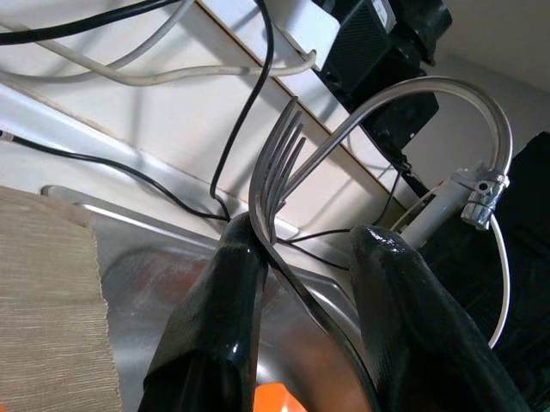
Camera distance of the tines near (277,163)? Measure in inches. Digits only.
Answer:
4.1
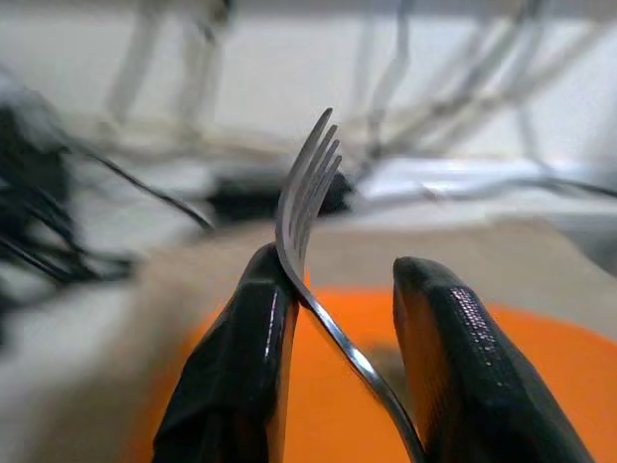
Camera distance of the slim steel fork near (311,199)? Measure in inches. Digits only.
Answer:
4.2
